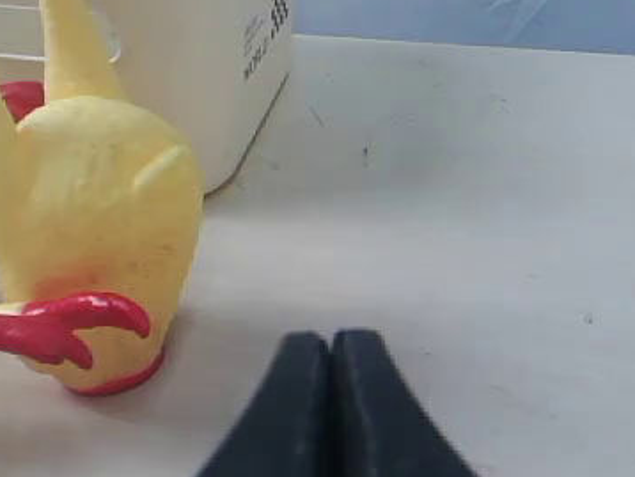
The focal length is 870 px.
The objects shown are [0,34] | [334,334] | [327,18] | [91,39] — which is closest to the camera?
[91,39]

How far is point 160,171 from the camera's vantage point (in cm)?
31.4

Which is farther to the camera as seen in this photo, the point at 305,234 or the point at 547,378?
the point at 305,234

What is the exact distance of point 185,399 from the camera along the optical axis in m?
0.374

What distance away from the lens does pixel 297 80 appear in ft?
2.049

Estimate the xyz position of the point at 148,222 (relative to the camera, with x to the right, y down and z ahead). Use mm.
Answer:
(-61, -6, 317)

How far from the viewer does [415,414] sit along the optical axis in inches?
3.72

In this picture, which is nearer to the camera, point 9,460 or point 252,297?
point 9,460

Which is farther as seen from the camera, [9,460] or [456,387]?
[456,387]

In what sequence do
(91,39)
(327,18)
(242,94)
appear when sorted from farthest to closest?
(327,18)
(242,94)
(91,39)

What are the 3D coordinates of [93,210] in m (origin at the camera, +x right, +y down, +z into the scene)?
(-0.078, -0.010, 0.307)

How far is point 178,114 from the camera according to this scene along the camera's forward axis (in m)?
0.450

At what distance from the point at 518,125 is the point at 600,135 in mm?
52

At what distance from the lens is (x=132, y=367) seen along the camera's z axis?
366 millimetres

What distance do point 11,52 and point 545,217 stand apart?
0.967 ft

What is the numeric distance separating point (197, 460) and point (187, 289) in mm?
104

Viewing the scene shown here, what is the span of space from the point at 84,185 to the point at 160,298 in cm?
6.1

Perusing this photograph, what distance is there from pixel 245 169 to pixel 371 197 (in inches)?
3.18

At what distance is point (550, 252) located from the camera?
0.455 meters

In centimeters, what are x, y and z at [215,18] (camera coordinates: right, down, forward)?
(-5.1, -11.0, 43.2)

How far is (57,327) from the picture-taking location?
0.269 meters

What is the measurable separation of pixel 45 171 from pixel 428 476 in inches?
9.84

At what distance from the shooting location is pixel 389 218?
0.481 m
